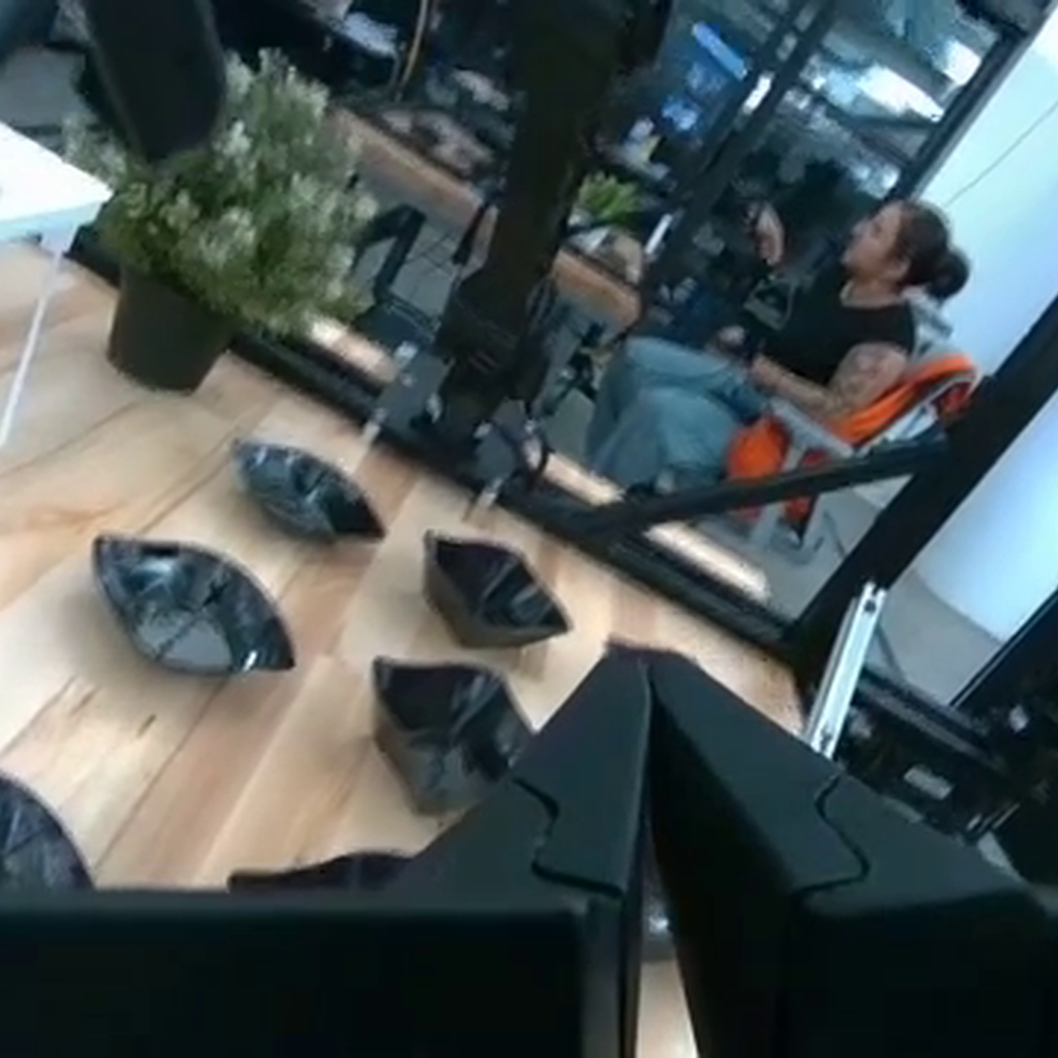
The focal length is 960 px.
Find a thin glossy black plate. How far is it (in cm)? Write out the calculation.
Position in the image: (486, 592)
Edges: (426, 589), (552, 598)
Size in the image = √((552 − 426)² + (598 − 589)²) = 126 px
Real size ≈ 8.3 cm
Depth = focal length × real size ÷ size in the image = 960 × 8.3 ÷ 126 = 63.2 cm
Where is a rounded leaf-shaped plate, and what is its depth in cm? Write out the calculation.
Position in the image: (198, 618)
Edges: (107, 600), (279, 617)
Size in the image = √((279 − 107)² + (617 − 600)²) = 173 px
Real size ≈ 8.1 cm
Depth = focal length × real size ÷ size in the image = 960 × 8.1 ÷ 173 = 44.9 cm
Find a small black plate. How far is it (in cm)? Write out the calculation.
Position in the image: (304, 489)
Edges: (236, 460), (384, 534)
Size in the image = √((384 − 236)² + (534 − 460)²) = 165 px
Real size ≈ 10.3 cm
Depth = focal length × real size ÷ size in the image = 960 × 10.3 ÷ 165 = 59.9 cm
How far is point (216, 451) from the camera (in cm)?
63.1
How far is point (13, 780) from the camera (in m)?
0.329
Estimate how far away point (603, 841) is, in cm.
6.4
